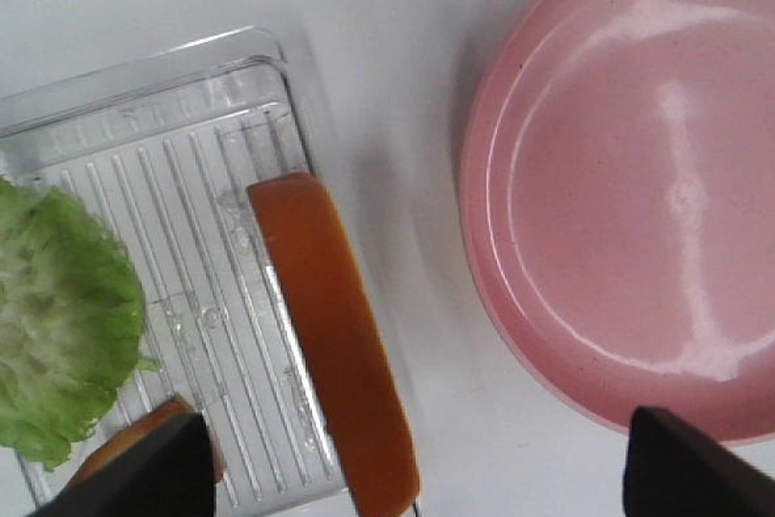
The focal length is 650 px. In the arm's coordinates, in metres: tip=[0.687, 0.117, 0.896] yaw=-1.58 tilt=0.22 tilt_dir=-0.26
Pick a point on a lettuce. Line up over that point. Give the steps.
Lettuce: pixel (71, 291)
Going straight down, the gripper lands at: (405, 394)
Offset right in the image ≈ -0.130 m
Offset up in the image ≈ 0.004 m
Image right, in the arm's axes = (cos(yaw), sin(yaw)) = (cos(-1.58), sin(-1.58)) = (-0.009, -1.000)
Image up, in the arm's axes = (-sin(yaw), cos(yaw)) = (1.000, -0.009)
Move = offset right × image right + offset up × image up = -0.130 × (-0.009, -1.000) + 0.004 × (1.000, -0.009) = (0.005, 0.130) m
Goal = tip + move = (0.687, 0.117) + (0.005, 0.130) = (0.692, 0.247) m
Length of the move = √(0.005² + 0.130²) = 0.130 m
Already lined up (within 0.02 m)? 0.130 ≥ 0.02, so no
